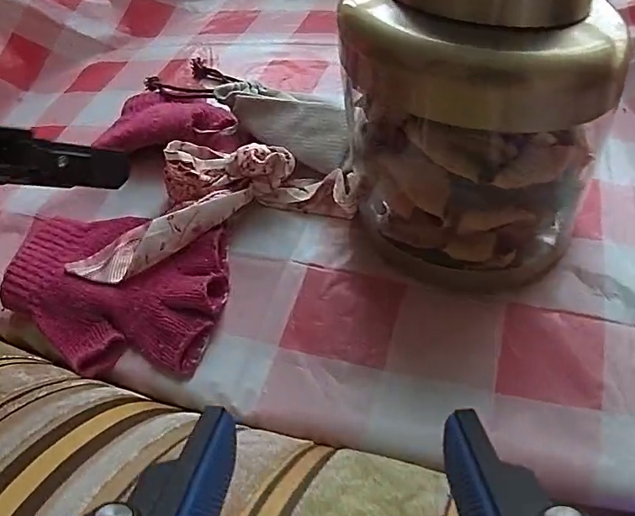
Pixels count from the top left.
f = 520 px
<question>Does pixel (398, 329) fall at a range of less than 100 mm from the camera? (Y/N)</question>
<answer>N.</answer>
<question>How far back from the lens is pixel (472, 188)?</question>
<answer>22.7 cm, roughly.</answer>
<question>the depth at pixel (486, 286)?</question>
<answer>Approximately 26.6 cm.</answer>
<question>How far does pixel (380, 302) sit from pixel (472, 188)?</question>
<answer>Around 8.2 cm, point to point.</answer>
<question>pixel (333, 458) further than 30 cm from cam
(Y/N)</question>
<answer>N.</answer>
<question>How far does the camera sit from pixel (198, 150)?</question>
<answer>About 33.5 cm.</answer>
